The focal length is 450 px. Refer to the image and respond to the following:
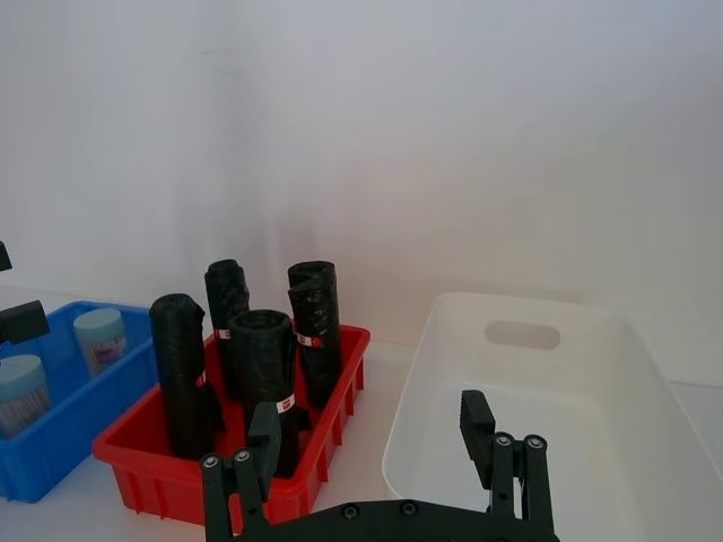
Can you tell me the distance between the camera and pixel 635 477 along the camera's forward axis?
0.363 m

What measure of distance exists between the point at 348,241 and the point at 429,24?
0.868ft

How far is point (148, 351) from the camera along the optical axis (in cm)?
48.7

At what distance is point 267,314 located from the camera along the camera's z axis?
355mm

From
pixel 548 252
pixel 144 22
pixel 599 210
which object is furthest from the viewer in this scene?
pixel 144 22

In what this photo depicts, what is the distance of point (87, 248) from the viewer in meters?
0.709

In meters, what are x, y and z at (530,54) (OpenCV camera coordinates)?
(0.172, -0.220, 0.447)

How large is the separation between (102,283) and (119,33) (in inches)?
15.11

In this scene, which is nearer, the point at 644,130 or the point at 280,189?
the point at 644,130

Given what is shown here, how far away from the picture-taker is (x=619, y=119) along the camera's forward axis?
0.445 meters

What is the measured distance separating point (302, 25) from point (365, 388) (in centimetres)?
42.4

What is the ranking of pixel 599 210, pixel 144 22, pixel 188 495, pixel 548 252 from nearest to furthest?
pixel 188 495 < pixel 599 210 < pixel 548 252 < pixel 144 22

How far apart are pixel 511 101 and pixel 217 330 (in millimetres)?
393

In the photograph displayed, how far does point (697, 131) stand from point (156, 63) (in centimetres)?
61.8

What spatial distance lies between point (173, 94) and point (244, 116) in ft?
0.341

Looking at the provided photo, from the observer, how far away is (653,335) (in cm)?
51.4

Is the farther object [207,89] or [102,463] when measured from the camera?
[207,89]

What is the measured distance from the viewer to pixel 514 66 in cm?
45.5

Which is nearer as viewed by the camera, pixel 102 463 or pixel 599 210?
pixel 102 463

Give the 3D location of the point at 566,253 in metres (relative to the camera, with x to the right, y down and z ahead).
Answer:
(0.236, -0.021, 0.507)

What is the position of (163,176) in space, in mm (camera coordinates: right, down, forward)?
(-277, -134, 623)

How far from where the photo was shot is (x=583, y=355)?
1.521 feet

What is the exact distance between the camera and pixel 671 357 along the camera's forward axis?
517mm
